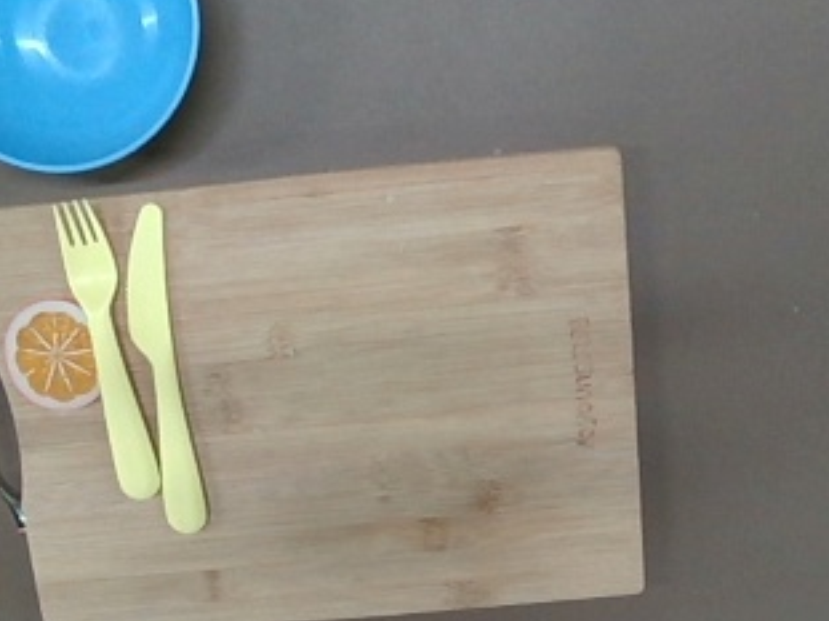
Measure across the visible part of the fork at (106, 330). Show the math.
Actual size ≈ 15.9 cm
Edge pixels: (73, 200), (149, 497)
Size in pixels = √((149 − 73)² + (497 − 200)²) = 307 px
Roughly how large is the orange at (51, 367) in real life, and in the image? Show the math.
Actual size ≈ 5.7 cm
Edge pixels: (39, 302), (60, 409)
Size in pixels = √((60 − 39)² + (409 − 302)²) = 109 px
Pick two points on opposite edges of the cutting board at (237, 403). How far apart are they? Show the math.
Actual size ≈ 32.3 cm
Edge pixels: (17, 422), (633, 370)
Size in pixels = √((633 − 17)² + (422 − 370)²) = 618 px
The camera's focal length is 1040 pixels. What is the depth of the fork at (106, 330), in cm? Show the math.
Depth = focal length × actual size ÷ size in pixels = 1040 × 15.9 ÷ 307 = 53.9 cm
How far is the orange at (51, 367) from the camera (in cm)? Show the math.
Depth = focal length × actual size ÷ size in pixels = 1040 × 5.7 ÷ 109 = 54.4 cm
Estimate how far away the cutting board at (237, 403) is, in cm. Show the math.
Depth = focal length × actual size ÷ size in pixels = 1040 × 32.3 ÷ 618 = 54.4 cm
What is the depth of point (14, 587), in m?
0.58
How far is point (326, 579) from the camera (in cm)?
55.9
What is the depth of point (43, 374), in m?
0.54
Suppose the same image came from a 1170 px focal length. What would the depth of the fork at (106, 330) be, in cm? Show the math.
Depth = focal length × actual size ÷ size in pixels = 1170 × 15.9 ÷ 307 = 60.6 cm
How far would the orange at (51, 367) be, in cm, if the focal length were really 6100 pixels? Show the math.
Depth = focal length × actual size ÷ size in pixels = 6100 × 5.7 ÷ 109 = 319.0 cm
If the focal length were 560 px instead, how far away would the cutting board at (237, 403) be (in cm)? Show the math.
Depth = focal length × actual size ÷ size in pixels = 560 × 32.3 ÷ 618 = 29.3 cm
